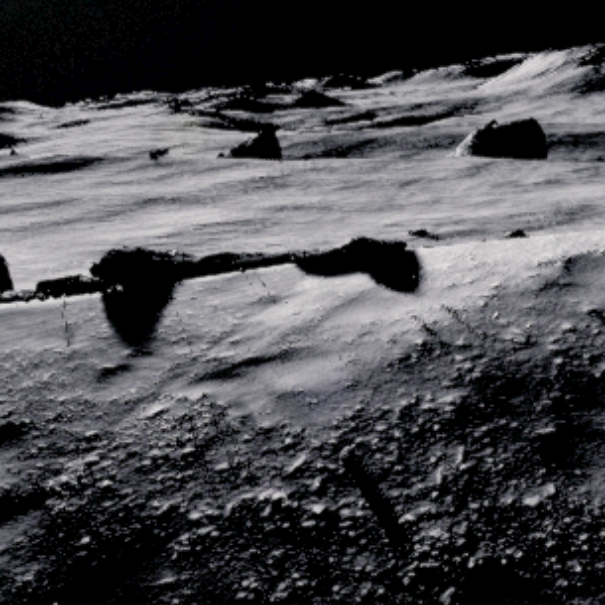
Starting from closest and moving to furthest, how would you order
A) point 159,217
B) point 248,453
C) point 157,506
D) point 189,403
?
1. point 157,506
2. point 248,453
3. point 189,403
4. point 159,217

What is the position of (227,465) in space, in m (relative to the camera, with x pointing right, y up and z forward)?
(-0.56, -1.17, 4.69)

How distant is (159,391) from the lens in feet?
19.7

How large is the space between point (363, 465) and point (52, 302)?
5.32m

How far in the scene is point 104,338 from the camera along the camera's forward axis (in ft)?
23.4

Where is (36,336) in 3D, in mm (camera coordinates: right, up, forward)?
(-3121, -394, 7249)

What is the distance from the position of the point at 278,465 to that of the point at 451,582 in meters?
1.41

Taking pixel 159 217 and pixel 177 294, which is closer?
pixel 177 294

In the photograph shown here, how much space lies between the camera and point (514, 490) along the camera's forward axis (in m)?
4.17

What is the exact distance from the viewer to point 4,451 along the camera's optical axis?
5.25m

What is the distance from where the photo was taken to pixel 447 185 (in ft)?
244

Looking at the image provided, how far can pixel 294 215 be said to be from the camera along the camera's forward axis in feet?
202

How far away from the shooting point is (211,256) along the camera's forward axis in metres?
9.67

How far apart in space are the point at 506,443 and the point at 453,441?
1.13 feet

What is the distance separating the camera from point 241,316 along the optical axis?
753 cm

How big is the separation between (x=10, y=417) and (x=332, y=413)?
2.97 m

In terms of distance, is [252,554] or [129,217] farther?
[129,217]

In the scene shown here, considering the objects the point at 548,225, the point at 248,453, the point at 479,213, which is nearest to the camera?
the point at 248,453

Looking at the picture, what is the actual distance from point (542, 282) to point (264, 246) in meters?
41.3

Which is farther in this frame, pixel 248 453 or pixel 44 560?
pixel 248 453

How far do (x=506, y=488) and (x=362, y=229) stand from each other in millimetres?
49262

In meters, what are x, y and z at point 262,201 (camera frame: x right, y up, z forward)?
(-4.66, 11.70, 72.17)

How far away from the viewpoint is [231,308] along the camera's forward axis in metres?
7.75
